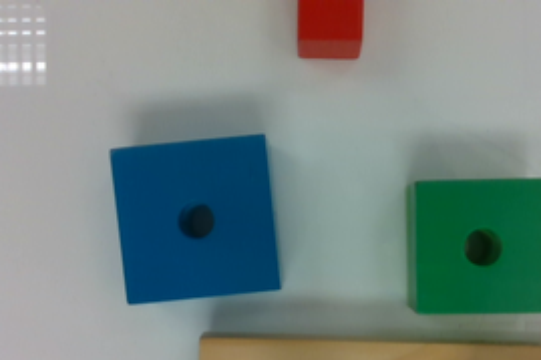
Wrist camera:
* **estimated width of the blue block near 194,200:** 6.8 cm
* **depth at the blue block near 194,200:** 27.4 cm
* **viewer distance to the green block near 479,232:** 29.2 cm
